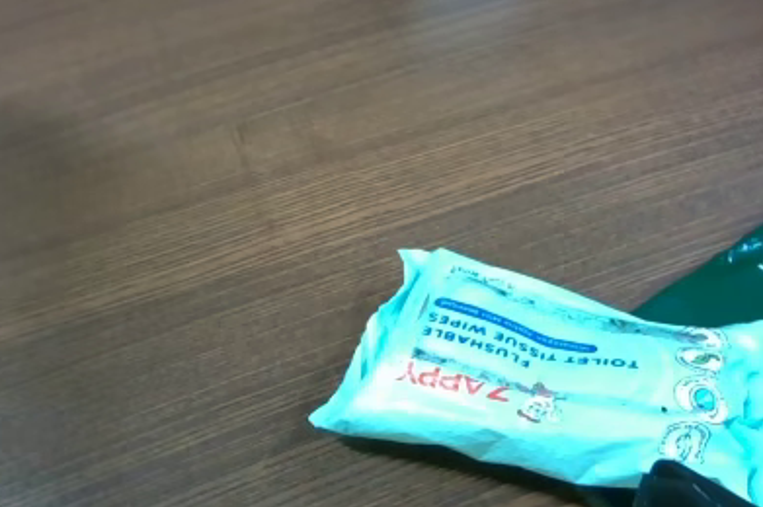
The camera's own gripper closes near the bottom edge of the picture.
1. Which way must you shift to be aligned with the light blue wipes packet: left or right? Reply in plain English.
Relative to the gripper, the light blue wipes packet is on the right.
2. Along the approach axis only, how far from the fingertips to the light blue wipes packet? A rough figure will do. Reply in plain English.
Moving straight along its axis, the tool tip reaches the level of the light blue wipes packet after 3 inches.
